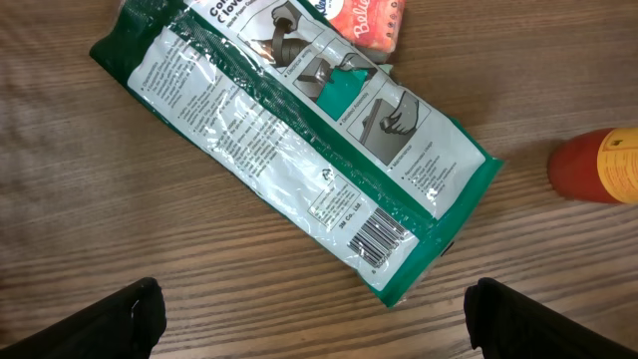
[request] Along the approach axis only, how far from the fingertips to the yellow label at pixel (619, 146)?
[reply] Approximately 0.150 m.
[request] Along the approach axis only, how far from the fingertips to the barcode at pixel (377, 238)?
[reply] Approximately 0.119 m.
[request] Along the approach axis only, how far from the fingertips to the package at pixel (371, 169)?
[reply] Approximately 0.135 m.
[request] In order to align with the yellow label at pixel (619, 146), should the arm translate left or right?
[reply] Right.
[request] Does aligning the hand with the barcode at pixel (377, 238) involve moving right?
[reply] Yes.
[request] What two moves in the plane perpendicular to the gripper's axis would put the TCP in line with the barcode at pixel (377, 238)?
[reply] 0.041 m right, 0.067 m down.
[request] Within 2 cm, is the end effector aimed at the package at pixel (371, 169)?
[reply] No.
